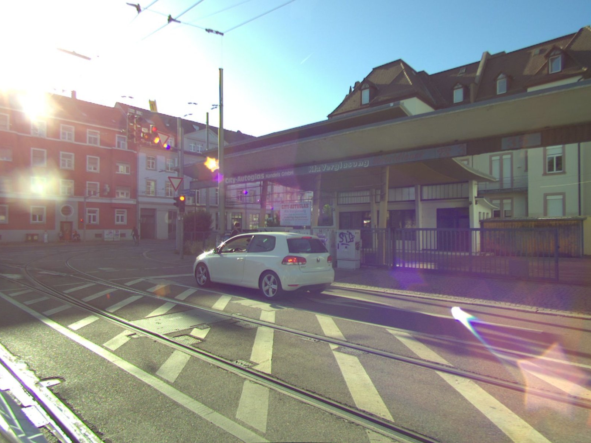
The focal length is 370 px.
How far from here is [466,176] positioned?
19817mm

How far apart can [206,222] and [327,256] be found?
2030 cm

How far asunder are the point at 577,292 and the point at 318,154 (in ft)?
31.8

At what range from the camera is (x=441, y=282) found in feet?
33.8

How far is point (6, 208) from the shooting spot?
42.0 metres

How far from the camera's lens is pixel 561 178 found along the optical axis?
2831 cm

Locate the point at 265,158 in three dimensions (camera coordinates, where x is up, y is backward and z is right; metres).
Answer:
(2.76, -16.73, -1.37)

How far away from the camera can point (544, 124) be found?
33.6ft

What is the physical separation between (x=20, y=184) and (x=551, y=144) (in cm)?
5101

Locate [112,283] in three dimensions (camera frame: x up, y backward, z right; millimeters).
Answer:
(-1673, -10236, -5065)

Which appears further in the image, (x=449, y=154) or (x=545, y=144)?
(x=449, y=154)

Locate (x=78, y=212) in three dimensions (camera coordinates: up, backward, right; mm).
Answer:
(1184, -47486, -27845)

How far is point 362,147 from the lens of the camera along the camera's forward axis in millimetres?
13762

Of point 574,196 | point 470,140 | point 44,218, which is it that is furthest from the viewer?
point 44,218

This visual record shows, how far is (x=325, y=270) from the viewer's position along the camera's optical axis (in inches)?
328

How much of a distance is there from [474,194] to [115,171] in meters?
45.9

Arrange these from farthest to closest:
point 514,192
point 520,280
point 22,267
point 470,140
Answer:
point 514,192 → point 22,267 → point 470,140 → point 520,280

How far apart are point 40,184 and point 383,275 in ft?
156

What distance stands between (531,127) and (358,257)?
21.5 feet

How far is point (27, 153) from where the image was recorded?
4353 centimetres

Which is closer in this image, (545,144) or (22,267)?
(545,144)

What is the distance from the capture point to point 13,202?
42.0 meters

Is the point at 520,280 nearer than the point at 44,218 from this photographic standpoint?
Yes
